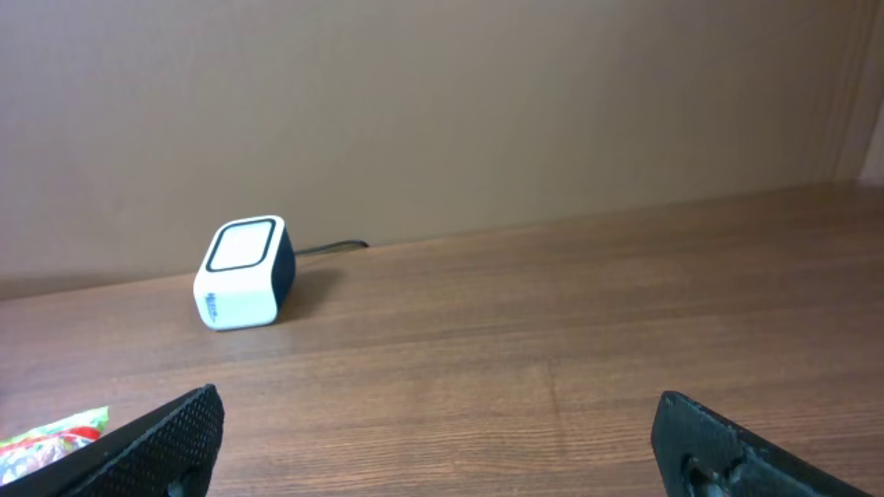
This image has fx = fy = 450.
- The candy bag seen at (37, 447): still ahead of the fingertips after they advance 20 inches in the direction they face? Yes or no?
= no
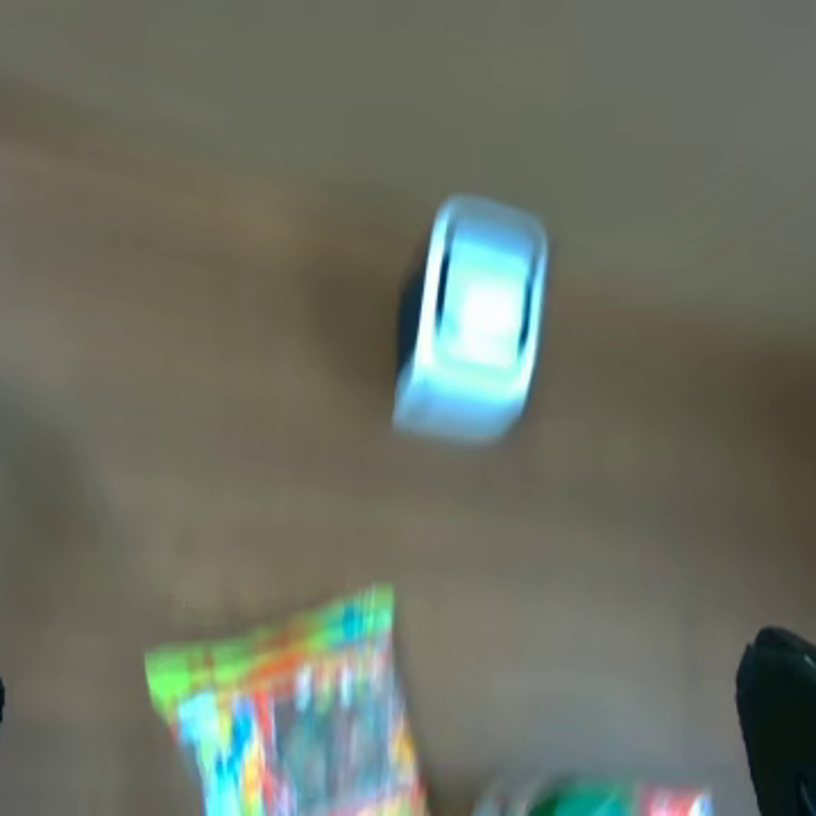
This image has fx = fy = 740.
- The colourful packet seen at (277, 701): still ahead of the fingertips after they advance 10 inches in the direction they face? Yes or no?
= no
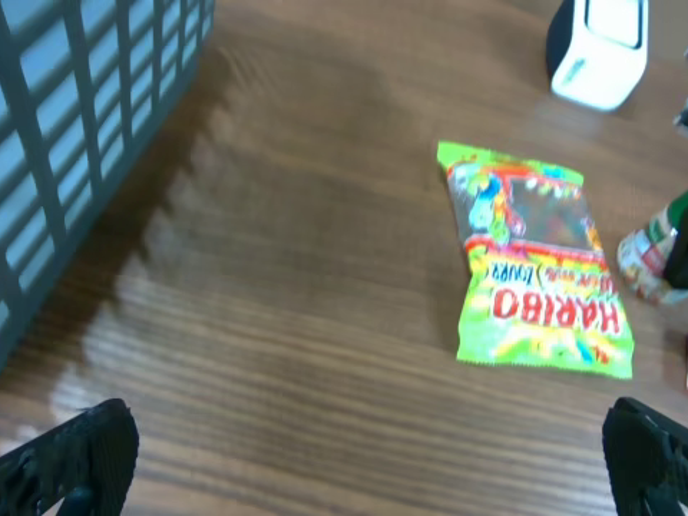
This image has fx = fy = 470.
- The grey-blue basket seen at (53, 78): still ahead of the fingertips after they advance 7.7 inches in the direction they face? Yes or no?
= no
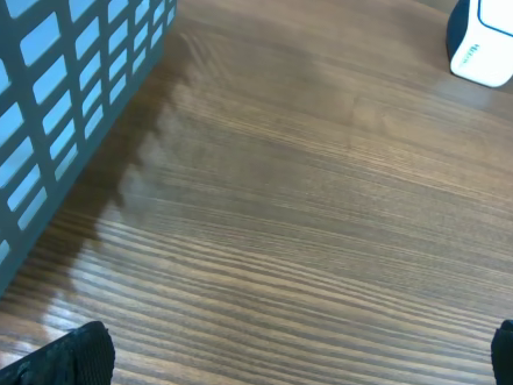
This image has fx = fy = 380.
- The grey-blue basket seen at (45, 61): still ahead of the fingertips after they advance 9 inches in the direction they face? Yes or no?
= no
